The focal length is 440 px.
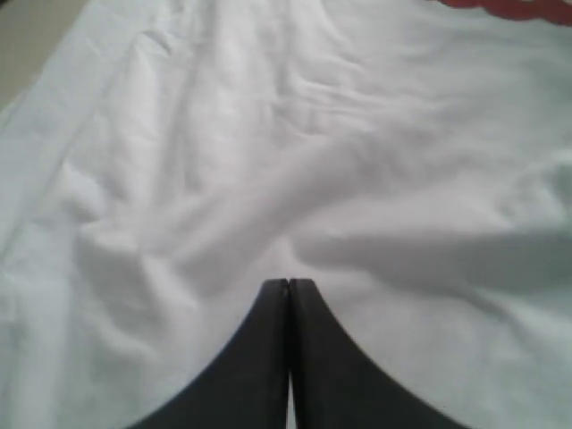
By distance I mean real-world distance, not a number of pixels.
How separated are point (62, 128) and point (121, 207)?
7.9 cm

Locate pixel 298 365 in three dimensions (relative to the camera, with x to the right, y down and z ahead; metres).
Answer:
(0.003, 0.033, 0.086)

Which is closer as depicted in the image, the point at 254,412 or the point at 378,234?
the point at 254,412

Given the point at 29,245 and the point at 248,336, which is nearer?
the point at 248,336

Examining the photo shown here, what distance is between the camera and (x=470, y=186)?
0.718 ft

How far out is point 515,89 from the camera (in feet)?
0.775

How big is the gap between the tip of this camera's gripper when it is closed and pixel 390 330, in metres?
0.098

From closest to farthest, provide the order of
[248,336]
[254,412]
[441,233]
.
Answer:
[254,412] → [248,336] → [441,233]

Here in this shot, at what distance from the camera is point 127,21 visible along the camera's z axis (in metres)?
0.317

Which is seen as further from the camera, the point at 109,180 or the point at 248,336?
the point at 109,180

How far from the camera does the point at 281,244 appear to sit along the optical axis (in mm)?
226

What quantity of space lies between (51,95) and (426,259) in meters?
0.263

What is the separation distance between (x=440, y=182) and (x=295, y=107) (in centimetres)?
9.2

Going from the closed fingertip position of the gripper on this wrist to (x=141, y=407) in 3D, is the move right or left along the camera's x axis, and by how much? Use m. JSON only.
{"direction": "left", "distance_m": 0.069}

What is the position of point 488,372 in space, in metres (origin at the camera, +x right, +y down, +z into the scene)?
(0.086, 0.075, 0.187)

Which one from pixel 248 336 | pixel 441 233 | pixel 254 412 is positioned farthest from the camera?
pixel 441 233

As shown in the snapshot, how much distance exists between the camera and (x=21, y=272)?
0.251 meters

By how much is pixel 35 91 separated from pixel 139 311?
180 mm

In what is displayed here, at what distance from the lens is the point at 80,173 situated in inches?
10.68

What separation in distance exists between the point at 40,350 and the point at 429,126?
23.5cm

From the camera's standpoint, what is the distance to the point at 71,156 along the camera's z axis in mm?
278

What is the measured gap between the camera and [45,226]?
0.856 feet

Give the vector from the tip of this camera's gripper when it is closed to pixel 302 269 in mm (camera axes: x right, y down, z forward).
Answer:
(7, 6, 100)

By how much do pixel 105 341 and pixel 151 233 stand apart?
2.33 inches

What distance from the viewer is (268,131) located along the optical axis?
25.6 centimetres

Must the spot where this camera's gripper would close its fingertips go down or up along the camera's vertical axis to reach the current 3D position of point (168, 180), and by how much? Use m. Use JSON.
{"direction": "up", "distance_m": 0.040}

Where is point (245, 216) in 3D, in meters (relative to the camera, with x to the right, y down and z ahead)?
(-0.021, 0.012, 0.237)
